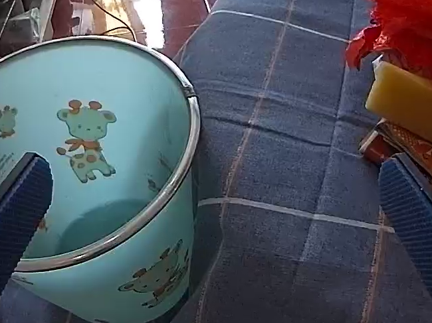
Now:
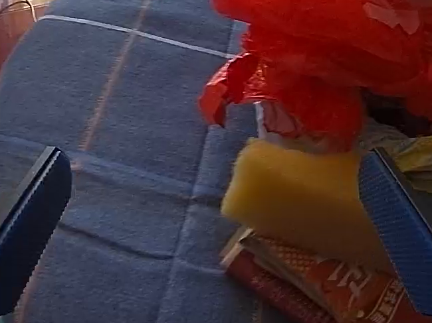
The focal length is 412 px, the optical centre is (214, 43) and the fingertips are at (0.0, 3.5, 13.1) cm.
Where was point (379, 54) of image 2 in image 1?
out of view
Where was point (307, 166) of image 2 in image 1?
[414, 78]
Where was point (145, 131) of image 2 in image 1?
[304, 79]
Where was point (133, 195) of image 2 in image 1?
[302, 112]
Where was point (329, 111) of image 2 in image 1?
[423, 53]
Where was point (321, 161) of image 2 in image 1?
[422, 80]
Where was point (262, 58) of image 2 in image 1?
[383, 24]
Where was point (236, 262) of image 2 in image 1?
[370, 147]
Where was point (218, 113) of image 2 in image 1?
[356, 60]
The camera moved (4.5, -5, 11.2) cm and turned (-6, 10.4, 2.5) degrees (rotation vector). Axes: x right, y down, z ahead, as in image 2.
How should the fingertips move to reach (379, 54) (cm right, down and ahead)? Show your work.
Same point in image 1: out of view, so can't triangulate
Depth by eye ≈ 14.5 cm
Right of the camera ≈ 6.2 cm
Down from the camera ≈ 0.4 cm
Offset = (right, down, depth) − fingertips = (6.2, 0.4, 14.5) − (0.0, 3.5, 13.1) = (6.2, -3.1, 1.4) cm
Is that point where the fingertips would close? no
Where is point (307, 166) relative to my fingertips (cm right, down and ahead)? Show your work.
Same point in image 1: (414, 78)
Lens distortion: noticeable, but triangulation still works here
With the camera's turn undone = (414, 78) rotated by (6, -10.4, -2.5) degrees = (328, 27)
Shift in y = 27 − 166 = -139 px
Pixels from centre = 27 − 43 = -16 px
Depth = (focal length × move down − pixels from centre × move ahead) ÷ shift = (412 × (-5) − (-16) × 11.2) ÷ (-139) = (-2060 − (-179.2)) ÷ (-139) = -1880.8 ÷ (-139) = 13.5 cm
Right of the camera ≈ 3.2 cm
Down from the camera ≈ 4.2 cm
Offset = (right, down, depth) − fingertips = (3.2, 4.2, 13.5) − (0.0, 3.5, 13.1) = (3.2, 0.7, 0.4) cm
Is that point where the fingertips would close? maybe
